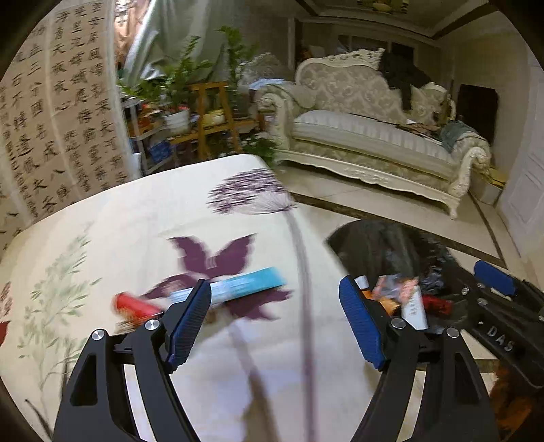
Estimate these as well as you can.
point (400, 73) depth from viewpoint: 1.232 m
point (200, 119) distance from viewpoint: 0.990 m
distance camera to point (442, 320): 0.222 m
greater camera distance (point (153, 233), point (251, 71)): point (251, 71)
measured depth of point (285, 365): 0.126 m
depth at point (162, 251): 0.210 m
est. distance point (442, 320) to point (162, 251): 0.405 m
